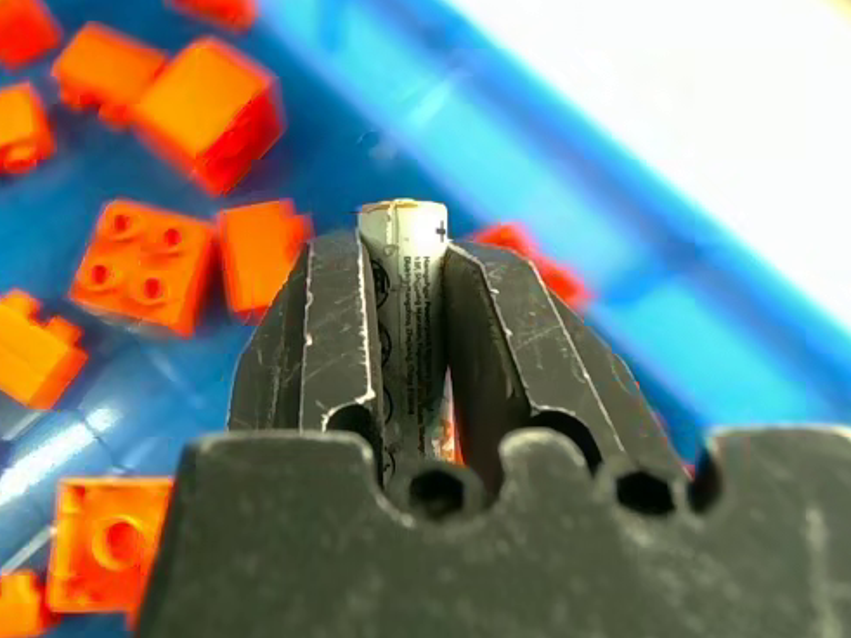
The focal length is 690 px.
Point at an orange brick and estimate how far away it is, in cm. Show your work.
Position in the image: (144, 273)
Edges: (87, 249), (209, 283)
Span in the image = √((209 − 87)² + (283 − 249)²) = 127 px
Physical span ≈ 3.3 cm
Depth = focal length × physical span ÷ span in the image = 690 × 3.3 ÷ 127 = 17.9 cm
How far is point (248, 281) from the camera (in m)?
0.178
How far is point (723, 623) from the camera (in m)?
0.036
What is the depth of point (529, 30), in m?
0.219
